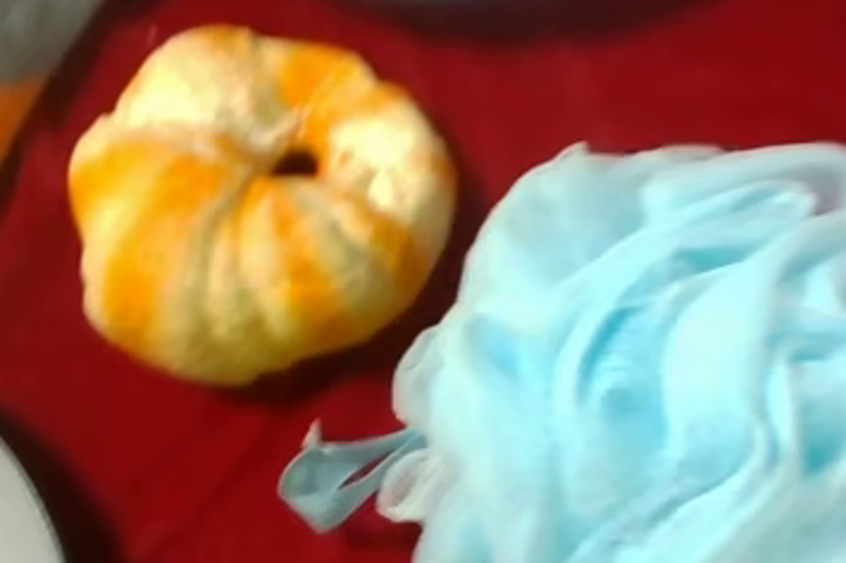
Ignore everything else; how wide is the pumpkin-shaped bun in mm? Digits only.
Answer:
106
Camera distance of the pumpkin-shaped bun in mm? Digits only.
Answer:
389
